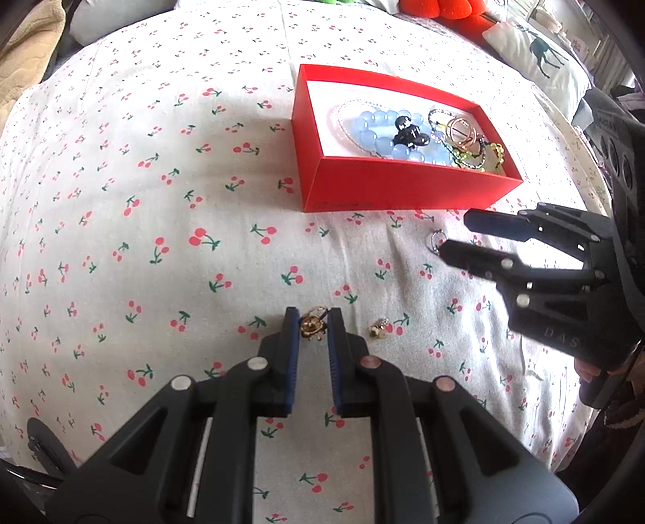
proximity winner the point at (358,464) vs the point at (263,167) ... The point at (358,464)
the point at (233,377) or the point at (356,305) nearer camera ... The point at (233,377)
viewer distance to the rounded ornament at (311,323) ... 127 mm
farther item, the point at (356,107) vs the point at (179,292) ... The point at (356,107)
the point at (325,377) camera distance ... 123 mm
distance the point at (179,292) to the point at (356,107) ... 167 mm
